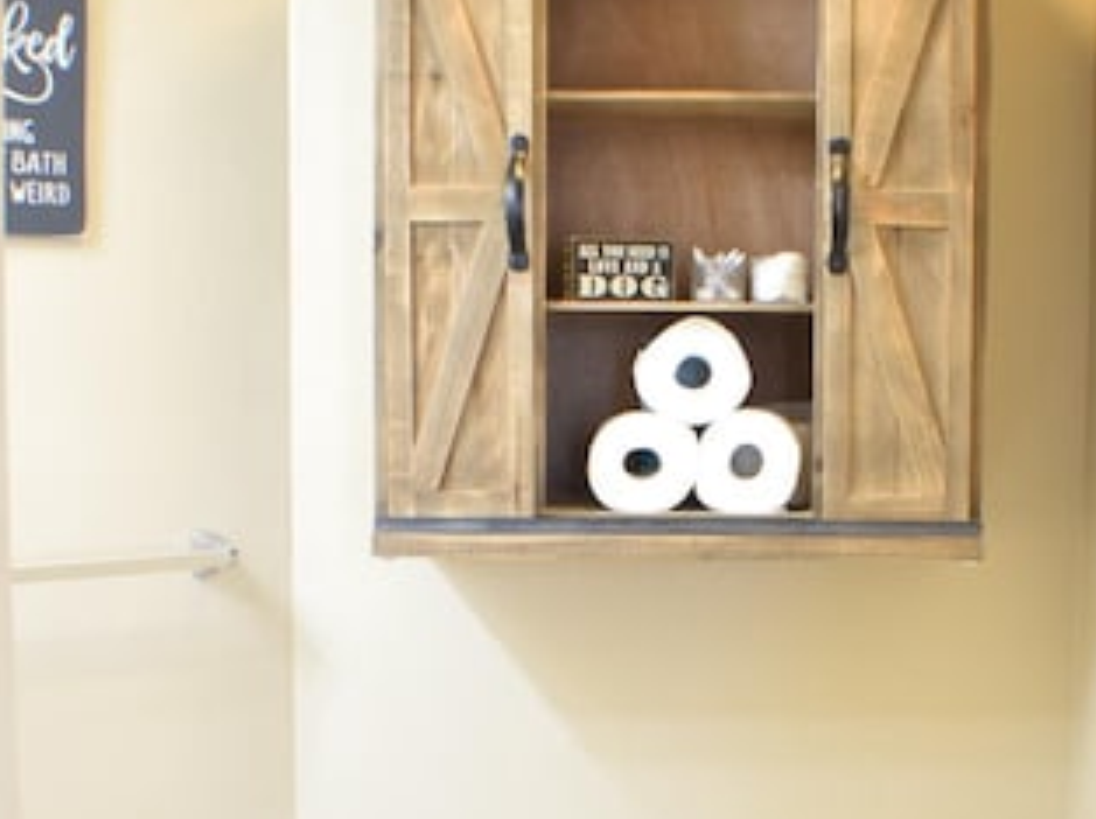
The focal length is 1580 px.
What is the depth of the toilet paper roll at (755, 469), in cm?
198.9
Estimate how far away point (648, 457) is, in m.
1.997
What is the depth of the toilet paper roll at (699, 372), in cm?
200.6
